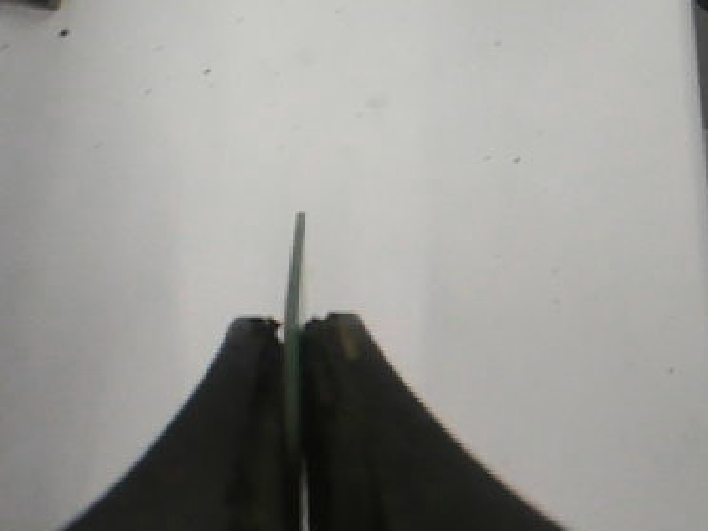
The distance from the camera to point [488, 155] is 30.2 centimeters.
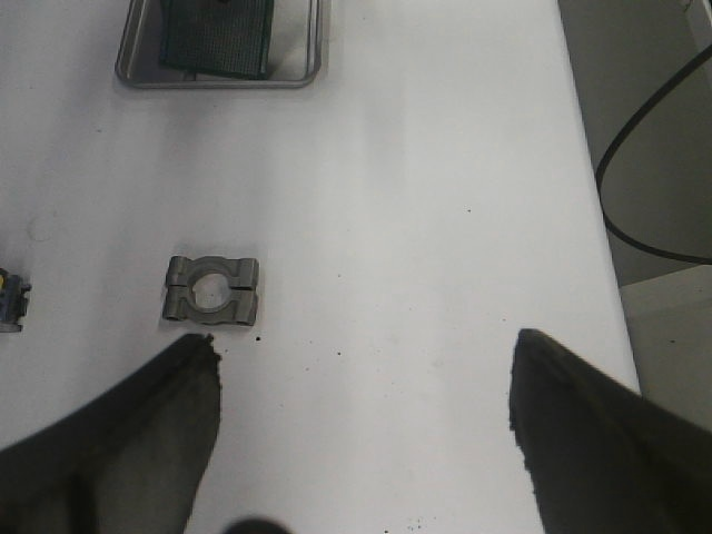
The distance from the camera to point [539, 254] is 33.5 centimeters.
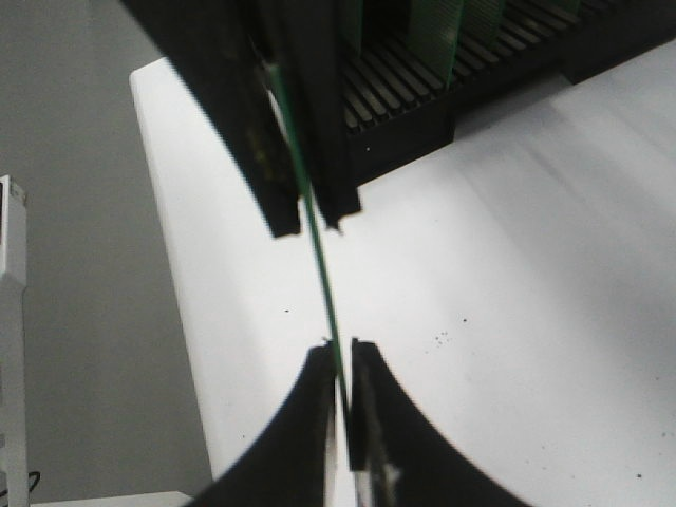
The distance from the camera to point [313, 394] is 9.0 centimeters.
